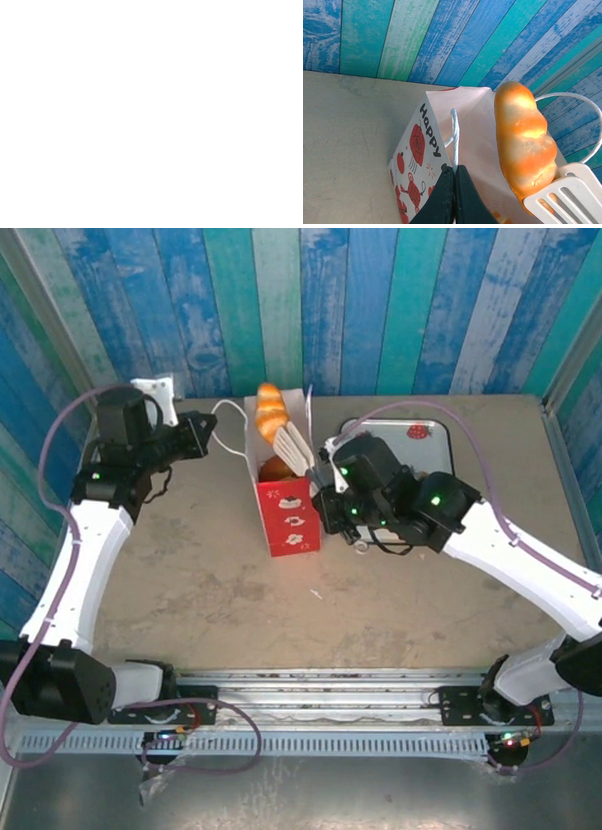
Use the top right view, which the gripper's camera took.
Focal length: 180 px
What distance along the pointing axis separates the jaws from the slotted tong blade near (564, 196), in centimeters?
3.3 centimeters
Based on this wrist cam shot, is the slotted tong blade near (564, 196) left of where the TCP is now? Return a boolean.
false
